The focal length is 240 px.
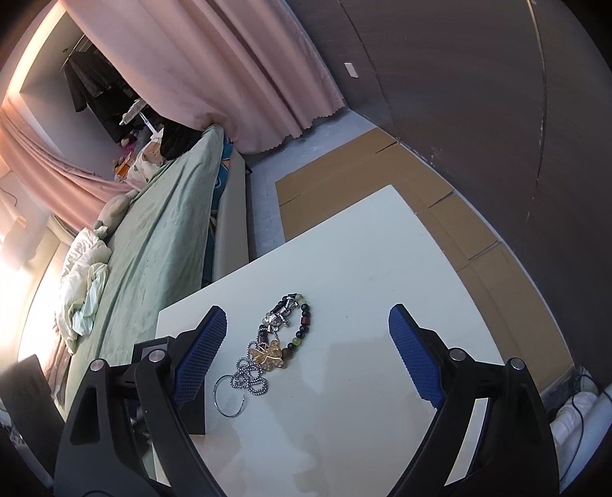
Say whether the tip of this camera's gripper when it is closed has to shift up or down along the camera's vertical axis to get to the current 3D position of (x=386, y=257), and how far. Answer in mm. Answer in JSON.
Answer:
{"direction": "up", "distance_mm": 24}

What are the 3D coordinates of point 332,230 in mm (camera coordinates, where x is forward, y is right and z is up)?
(276, 31, 17)

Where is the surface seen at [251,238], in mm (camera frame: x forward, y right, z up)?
(1105, -261, 29)

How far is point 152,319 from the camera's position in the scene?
0.383 metres

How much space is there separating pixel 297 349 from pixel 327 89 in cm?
156.7

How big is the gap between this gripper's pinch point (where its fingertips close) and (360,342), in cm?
8.7

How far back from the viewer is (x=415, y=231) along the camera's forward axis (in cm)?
21.7

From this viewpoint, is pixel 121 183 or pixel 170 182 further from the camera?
pixel 121 183

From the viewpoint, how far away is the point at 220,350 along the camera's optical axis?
255mm

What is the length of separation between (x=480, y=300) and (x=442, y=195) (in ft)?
1.331

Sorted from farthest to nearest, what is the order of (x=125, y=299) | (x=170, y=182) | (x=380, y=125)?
(x=380, y=125) → (x=170, y=182) → (x=125, y=299)

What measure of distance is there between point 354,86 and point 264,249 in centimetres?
101.6

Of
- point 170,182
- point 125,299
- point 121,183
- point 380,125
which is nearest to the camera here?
point 125,299

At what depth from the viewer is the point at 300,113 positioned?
1.375 metres

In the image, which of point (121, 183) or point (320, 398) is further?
point (121, 183)

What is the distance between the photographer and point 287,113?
134.2 cm

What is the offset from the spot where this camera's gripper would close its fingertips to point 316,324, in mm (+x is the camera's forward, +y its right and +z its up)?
(89, 8, -40)

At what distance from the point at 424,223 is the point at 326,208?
1.403 ft

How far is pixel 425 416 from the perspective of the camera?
0.402ft

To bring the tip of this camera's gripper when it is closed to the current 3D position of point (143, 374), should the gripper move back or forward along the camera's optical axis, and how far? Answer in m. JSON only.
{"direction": "back", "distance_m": 0.073}

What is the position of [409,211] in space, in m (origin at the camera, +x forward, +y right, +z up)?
(0.233, 0.109, 0.035)

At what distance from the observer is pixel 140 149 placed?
1.622 meters

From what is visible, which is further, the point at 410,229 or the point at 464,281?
the point at 464,281

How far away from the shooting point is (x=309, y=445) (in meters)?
0.147

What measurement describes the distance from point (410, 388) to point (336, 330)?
8.7 centimetres

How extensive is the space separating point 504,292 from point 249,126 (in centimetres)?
158.3

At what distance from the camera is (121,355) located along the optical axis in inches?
14.38
